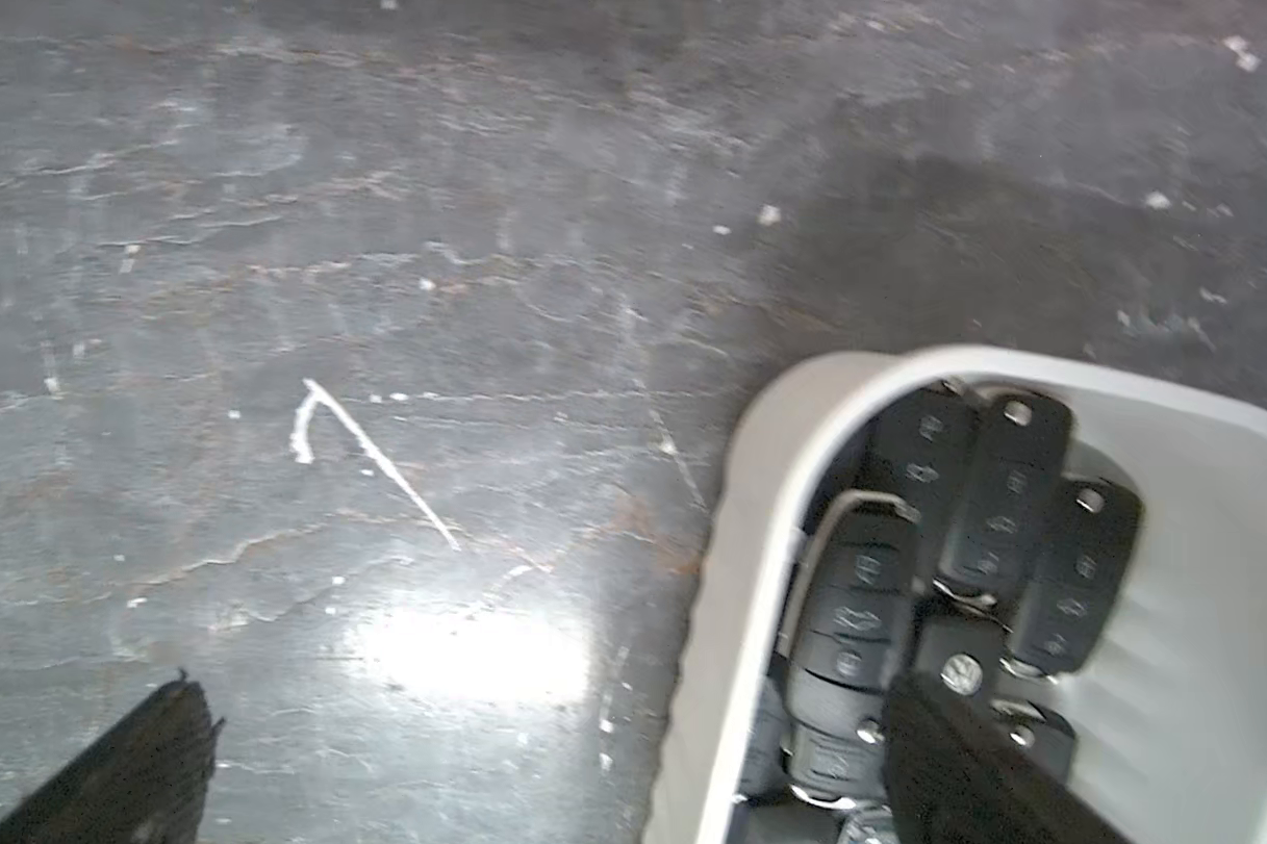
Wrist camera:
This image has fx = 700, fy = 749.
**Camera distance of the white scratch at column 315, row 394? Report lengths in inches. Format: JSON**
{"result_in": 8.6}

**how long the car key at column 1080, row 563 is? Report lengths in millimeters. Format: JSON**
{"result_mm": 64}

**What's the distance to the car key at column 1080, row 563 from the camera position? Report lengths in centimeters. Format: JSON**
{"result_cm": 22.9}

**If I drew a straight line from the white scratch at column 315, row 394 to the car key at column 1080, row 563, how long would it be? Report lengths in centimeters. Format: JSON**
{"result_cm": 25.3}

